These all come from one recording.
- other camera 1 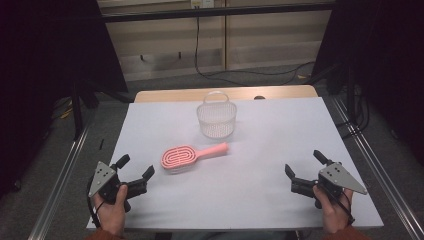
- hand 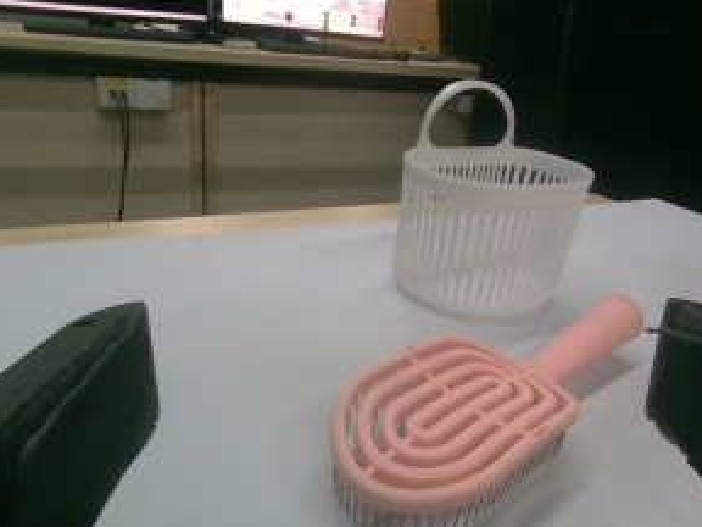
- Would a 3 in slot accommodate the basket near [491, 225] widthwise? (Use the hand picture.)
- no
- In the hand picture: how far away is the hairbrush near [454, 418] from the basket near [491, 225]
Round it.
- about 6 in
